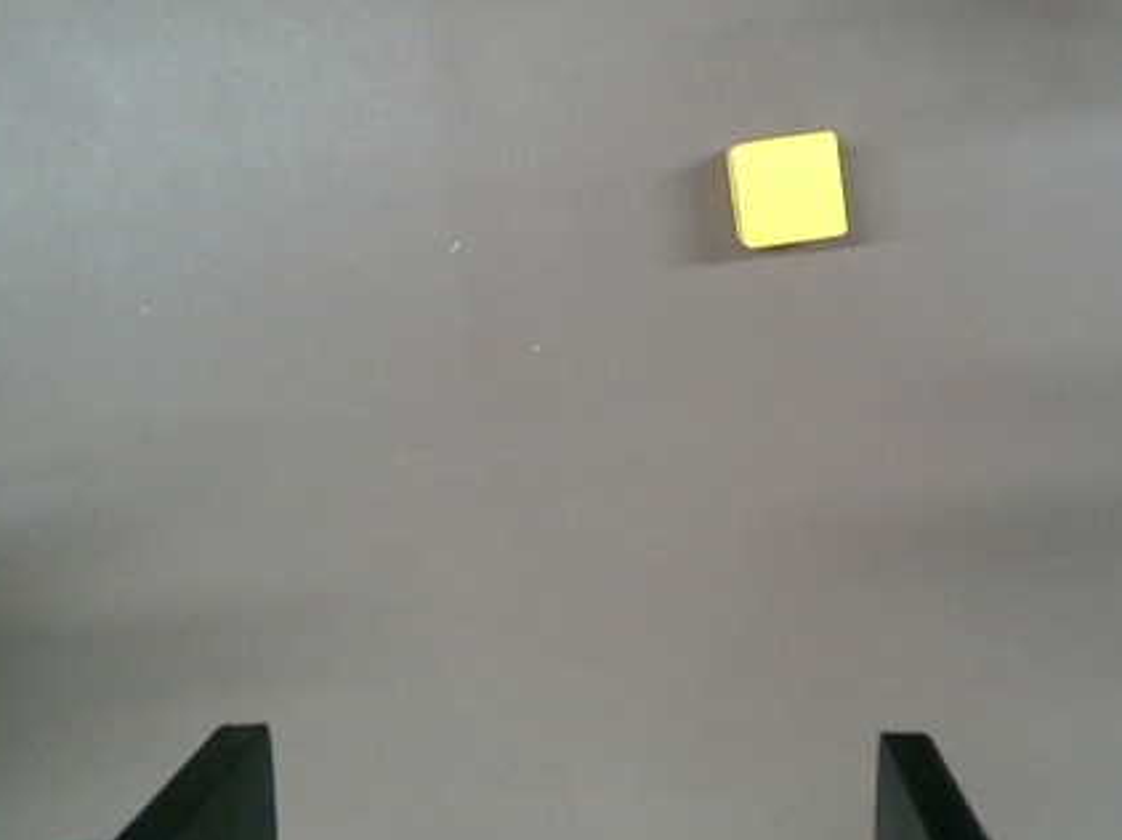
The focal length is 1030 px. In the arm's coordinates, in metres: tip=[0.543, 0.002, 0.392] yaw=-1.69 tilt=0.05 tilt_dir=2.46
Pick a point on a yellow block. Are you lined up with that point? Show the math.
Yellow block: pixel (785, 179)
Where the gripper would land: (645, 377)
Gap right in the image ~ 0.068 m
Gap up in the image ~ 0.103 m
Image right, in the arm's axes = (cos(yaw), sin(yaw)) = (cos(-1.69), sin(-1.69)) = (-0.119, -0.993)
Image up, in the arm's axes = (-sin(yaw), cos(yaw)) = (0.993, -0.119)
Move = gap right * image right + gap up * image up = 0.068 * (-0.119, -0.993) + 0.103 * (0.993, -0.119) = (0.094, -0.080) m
New position = tip + move = (0.543, 0.002) + (0.094, -0.080) = (0.637, -0.078) m
Length of the move = sqrt(0.094**2 + (-0.080)**2) = 0.123 m
Lined up (within 0.02 m)? 0.123 >= 0.02, so no
